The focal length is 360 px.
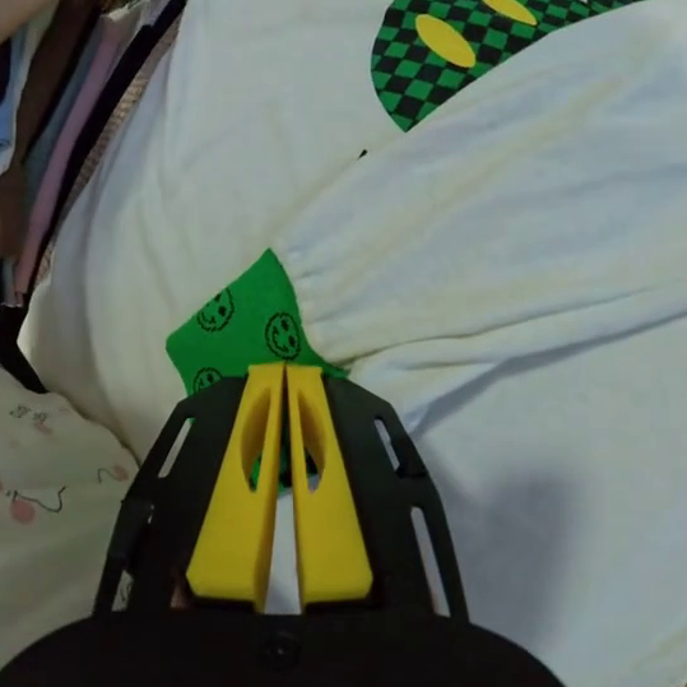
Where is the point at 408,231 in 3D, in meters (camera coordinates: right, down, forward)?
(0.049, -0.082, 0.259)

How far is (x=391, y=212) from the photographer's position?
27.0cm

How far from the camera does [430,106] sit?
0.275 m

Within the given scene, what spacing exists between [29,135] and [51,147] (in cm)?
4.3

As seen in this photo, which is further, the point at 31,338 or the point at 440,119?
the point at 31,338

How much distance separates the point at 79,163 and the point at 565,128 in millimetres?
648

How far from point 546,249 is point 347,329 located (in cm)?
15.7

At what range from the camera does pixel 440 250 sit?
25.2 cm

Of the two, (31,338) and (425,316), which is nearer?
(425,316)

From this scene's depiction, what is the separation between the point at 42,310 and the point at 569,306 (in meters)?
0.682

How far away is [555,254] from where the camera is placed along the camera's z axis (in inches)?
9.14

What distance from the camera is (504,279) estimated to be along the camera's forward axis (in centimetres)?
24.2

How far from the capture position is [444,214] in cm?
24.9

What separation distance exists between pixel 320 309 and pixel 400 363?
2.82 inches

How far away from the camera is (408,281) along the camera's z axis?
0.853 ft

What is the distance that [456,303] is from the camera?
248 millimetres

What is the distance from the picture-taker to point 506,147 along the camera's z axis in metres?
0.243

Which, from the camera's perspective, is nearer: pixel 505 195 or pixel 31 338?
pixel 505 195

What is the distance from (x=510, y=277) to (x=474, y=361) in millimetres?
64

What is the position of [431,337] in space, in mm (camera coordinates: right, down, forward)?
(62, -5, 252)

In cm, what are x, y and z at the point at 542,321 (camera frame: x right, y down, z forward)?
(13.8, -1.7, 23.2)
